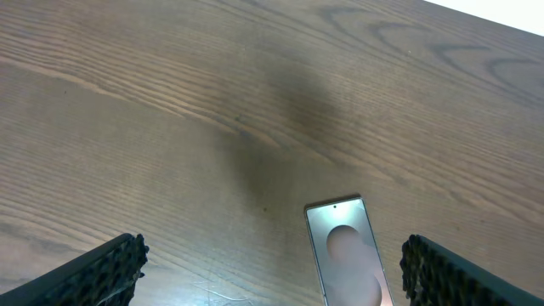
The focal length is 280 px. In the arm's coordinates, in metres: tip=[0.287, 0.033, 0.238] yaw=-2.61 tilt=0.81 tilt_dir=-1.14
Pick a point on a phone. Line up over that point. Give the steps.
Phone: pixel (350, 268)
Going straight down, the gripper lands at: (249, 253)
Gap right in the picture ~ 0.124 m
Gap up in the picture ~ -0.015 m
Picture right, in the arm's axes = (cos(yaw), sin(yaw)) = (cos(-2.61), sin(-2.61)) = (-0.862, -0.507)
Picture up, in the arm's axes = (-sin(yaw), cos(yaw)) = (0.507, -0.862)
Move = gap right * picture right + gap up * picture up = 0.124 * (-0.862, -0.507) + (-0.015) * (0.507, -0.862) = (-0.114, -0.050) m
New position = tip + move = (0.287, 0.033) + (-0.114, -0.050) = (0.173, -0.017) m
Distance to move = sqrt((-0.114)**2 + (-0.050)**2) = 0.124 m
Lined up before the move (within 0.02 m)? 0.124 >= 0.02, so no
